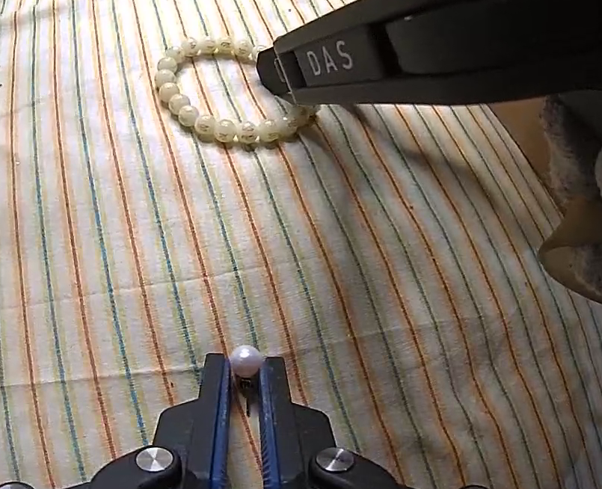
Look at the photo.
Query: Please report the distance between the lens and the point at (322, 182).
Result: around 0.155 m
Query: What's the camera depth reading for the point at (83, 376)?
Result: around 0.111 m
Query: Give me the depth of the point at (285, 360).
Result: around 0.126 m
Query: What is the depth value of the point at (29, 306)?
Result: around 0.116 m
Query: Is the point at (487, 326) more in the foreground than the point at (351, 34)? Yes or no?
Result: no
